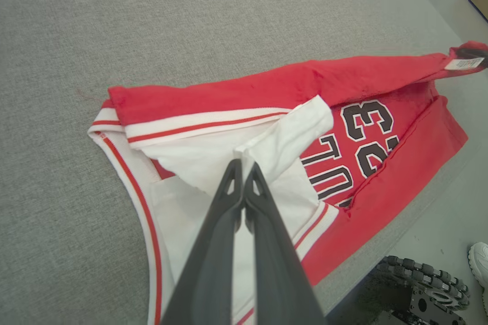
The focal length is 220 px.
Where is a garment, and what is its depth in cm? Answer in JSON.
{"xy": [169, 124], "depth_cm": 16.4}
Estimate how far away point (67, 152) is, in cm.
15.2
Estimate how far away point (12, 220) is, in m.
0.13
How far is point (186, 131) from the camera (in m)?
0.17
